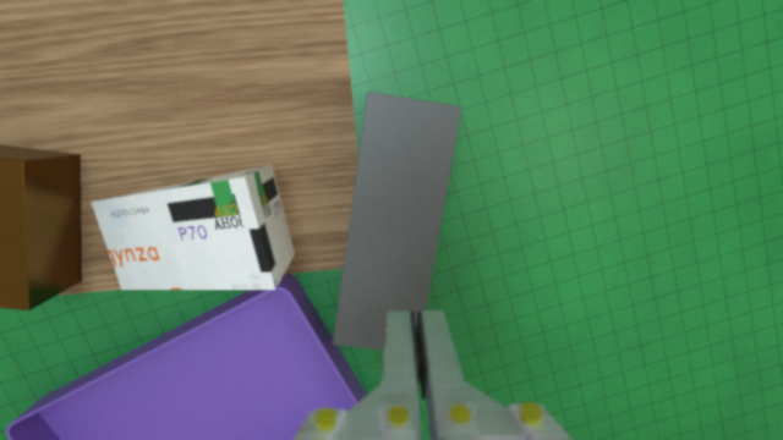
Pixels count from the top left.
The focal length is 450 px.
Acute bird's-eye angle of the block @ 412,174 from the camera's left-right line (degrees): 81
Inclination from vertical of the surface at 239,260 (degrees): 60
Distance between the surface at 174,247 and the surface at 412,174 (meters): 0.15
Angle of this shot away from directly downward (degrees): 13
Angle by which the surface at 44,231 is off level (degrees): 90
